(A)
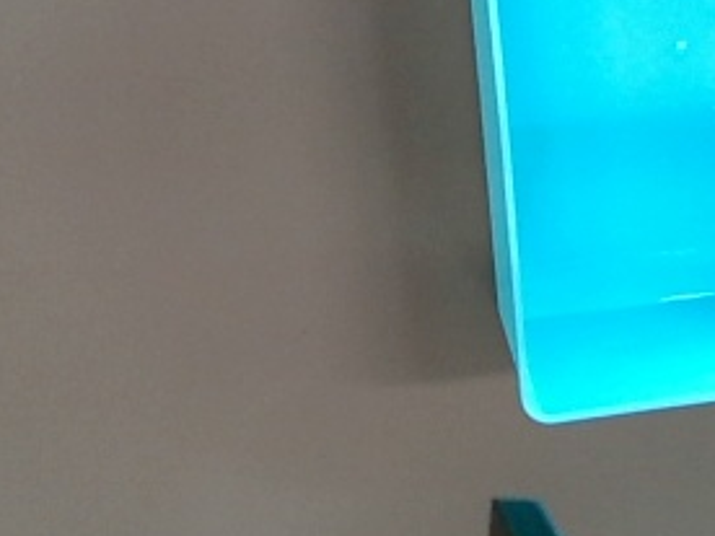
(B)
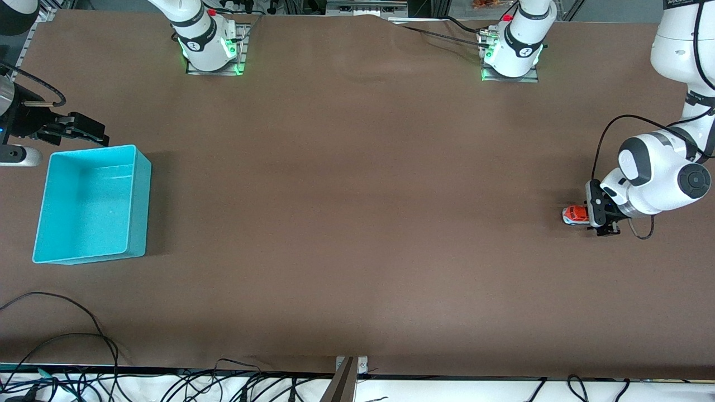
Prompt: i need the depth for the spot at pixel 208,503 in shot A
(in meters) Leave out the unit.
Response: 0.639

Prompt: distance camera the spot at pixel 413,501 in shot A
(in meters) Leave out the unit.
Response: 0.649

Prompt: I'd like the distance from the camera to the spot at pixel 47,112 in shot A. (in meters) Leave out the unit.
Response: 0.544

